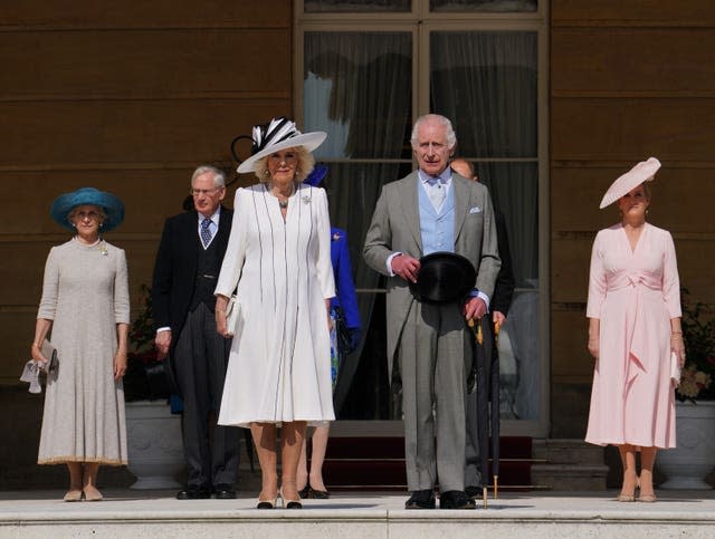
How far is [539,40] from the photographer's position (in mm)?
24432

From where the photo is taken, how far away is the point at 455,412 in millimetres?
15955

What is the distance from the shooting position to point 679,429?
22063 mm

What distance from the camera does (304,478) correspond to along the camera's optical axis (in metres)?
19.1

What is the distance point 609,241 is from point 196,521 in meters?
3.94

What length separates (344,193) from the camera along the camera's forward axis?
24617 millimetres

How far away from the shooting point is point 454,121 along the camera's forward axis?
24679mm

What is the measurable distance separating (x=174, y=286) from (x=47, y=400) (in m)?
1.00

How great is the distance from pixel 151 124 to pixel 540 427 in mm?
3218

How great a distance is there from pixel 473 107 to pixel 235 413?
29.2 feet

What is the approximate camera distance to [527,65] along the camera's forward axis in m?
24.6

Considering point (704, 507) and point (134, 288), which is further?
point (134, 288)

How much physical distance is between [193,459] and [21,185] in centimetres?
528

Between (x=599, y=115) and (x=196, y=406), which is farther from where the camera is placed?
(x=599, y=115)

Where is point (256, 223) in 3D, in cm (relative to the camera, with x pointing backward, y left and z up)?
(-1609, 44, 20)

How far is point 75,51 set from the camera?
79.8 ft

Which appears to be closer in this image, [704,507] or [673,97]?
[704,507]

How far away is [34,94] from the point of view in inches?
957

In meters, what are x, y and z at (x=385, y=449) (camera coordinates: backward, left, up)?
(-23.32, -0.18, -1.13)

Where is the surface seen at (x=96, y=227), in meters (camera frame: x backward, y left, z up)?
(-19.32, 1.36, 0.22)

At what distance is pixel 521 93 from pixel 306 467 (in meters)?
4.45
